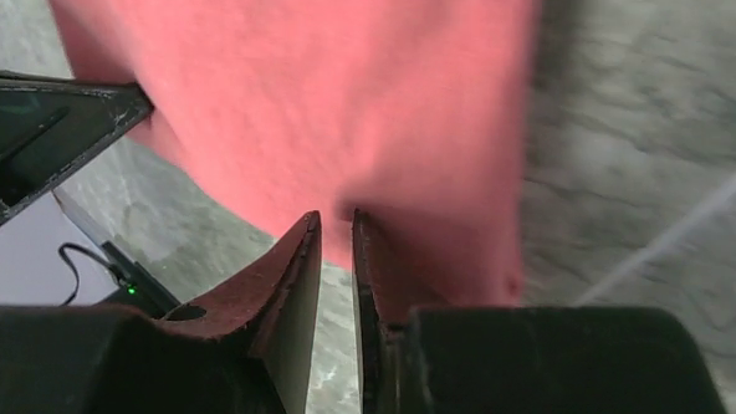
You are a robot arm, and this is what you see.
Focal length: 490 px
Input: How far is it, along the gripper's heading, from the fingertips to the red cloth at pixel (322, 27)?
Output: 1.0in forward.
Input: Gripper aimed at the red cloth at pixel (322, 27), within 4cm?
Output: No.
